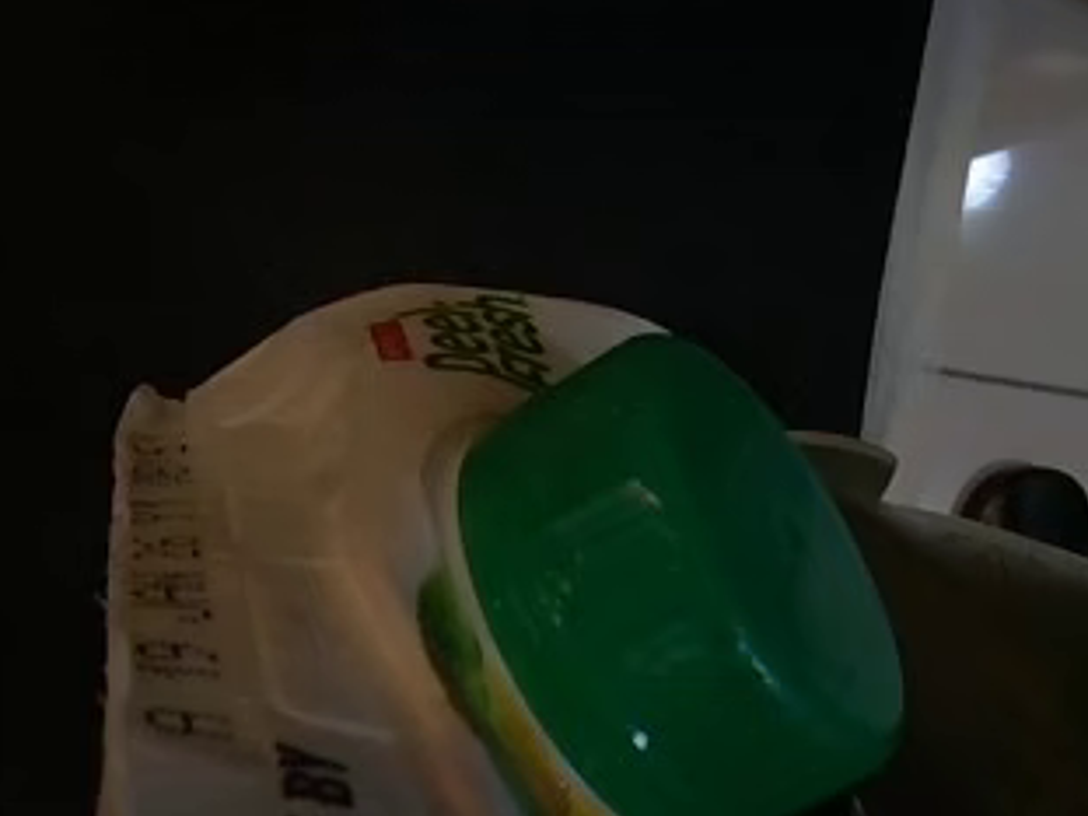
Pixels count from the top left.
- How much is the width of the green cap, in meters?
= 0.019
